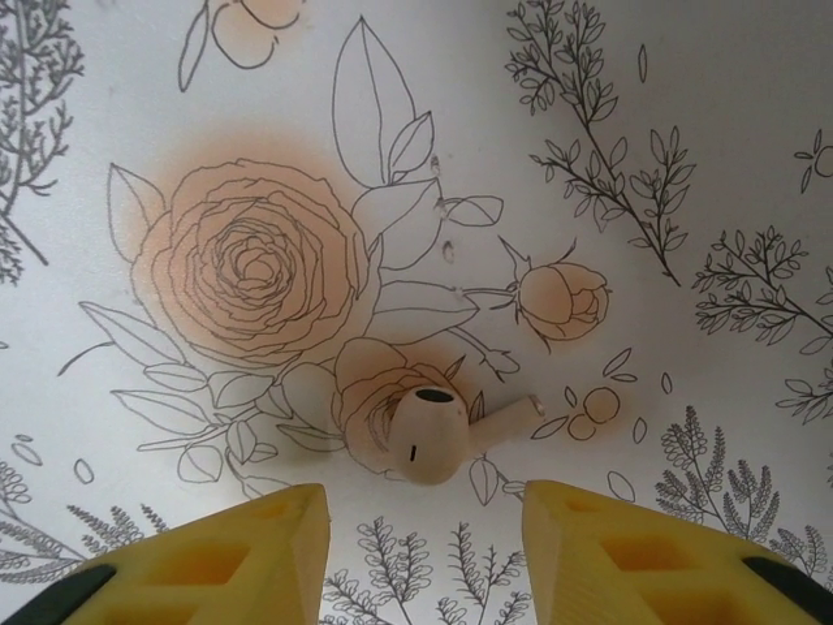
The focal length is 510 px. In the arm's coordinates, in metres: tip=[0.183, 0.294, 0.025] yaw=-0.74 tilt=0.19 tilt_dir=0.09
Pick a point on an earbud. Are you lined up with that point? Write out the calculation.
Earbud: pixel (432, 439)
Spot straight below the gripper: (421, 481)
Offset right in the image ≈ 0.002 m
Offset up in the image ≈ 0.008 m
Image right, in the arm's axes = (cos(yaw), sin(yaw)) = (cos(-0.74), sin(-0.74)) = (0.738, -0.674)
Image up, in the arm's axes = (-sin(yaw), cos(yaw)) = (0.674, 0.738)
Move = offset right × image right + offset up × image up = 0.002 × (0.738, -0.674) + 0.008 × (0.674, 0.738) = (0.007, 0.005) m
Target = tip + move = (0.183, 0.294) + (0.007, 0.005) = (0.190, 0.299) m
Length of the move = √(0.007² + 0.005²) = 0.009 m
Lined up (within 0.02 m)? 0.009 < 0.02, so yes
